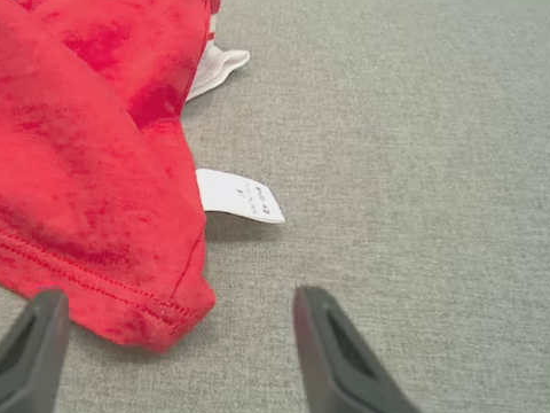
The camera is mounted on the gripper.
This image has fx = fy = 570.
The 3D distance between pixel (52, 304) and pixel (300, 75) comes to 23.8 cm.
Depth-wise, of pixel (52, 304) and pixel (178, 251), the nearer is pixel (52, 304).
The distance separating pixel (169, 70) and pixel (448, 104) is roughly 13.8 cm.
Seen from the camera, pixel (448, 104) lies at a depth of 29.9 cm.
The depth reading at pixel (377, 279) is 21.1 cm.
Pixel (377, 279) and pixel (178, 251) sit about 7.5 cm from each other.
